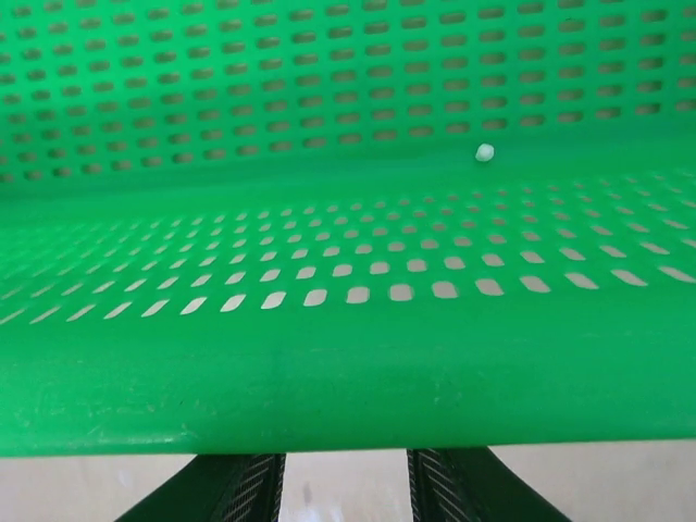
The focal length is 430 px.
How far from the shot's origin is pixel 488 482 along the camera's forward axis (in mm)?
61

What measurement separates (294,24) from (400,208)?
76mm

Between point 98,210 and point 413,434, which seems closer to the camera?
point 413,434

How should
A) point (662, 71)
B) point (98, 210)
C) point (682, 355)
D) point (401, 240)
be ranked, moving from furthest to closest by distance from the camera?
point (98, 210) > point (662, 71) > point (401, 240) > point (682, 355)

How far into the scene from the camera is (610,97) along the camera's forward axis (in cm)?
14.8

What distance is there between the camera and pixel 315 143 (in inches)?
6.32

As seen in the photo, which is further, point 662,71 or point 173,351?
point 662,71

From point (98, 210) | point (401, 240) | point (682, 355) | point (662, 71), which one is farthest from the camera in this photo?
point (98, 210)

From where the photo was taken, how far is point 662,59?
5.67 inches

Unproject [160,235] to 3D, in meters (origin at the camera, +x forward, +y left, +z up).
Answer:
(0.149, 0.065, 0.008)

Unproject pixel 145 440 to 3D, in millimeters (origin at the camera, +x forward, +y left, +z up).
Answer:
(69, 33, -30)

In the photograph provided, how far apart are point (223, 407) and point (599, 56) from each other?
161 millimetres

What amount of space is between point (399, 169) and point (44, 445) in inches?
5.10

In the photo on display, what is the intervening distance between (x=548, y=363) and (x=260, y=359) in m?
0.046

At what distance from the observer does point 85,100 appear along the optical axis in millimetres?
166

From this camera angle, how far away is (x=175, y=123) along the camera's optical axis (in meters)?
0.165

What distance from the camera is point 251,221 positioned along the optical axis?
150 millimetres

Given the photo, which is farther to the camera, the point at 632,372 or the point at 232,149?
the point at 232,149

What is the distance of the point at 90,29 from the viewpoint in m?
0.158

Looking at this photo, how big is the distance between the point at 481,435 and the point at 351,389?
0.070ft

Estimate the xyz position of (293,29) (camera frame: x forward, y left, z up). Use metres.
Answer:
(0.151, 0.019, 0.081)

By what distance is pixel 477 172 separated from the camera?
155mm

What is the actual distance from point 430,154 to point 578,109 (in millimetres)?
54
